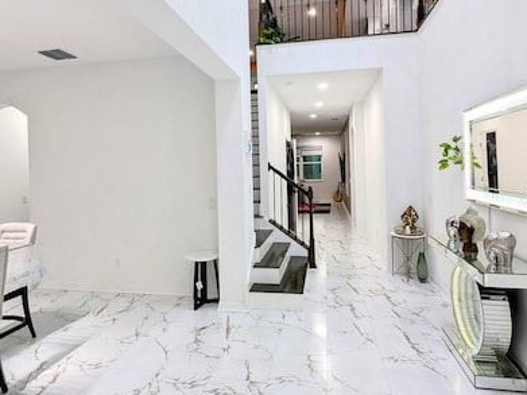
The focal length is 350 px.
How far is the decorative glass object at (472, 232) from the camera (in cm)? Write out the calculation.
Opposite edges: (471, 205), (474, 259)
Physical span ≈ 40.1 cm
Span in the image = sqrt((474 - 471)^2 + (259 - 205)^2) = 54 px
Depth = focal length * physical span / span in the image = 350 * 40.1 / 54 = 259.9 cm
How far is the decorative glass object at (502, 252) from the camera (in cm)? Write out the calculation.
Opposite edges: (501, 230), (501, 272)
Physical span ≈ 26.5 cm
Span in the image = 272 - 230 = 42 px
Depth = focal length * physical span / span in the image = 350 * 26.5 / 42 = 220.8 cm
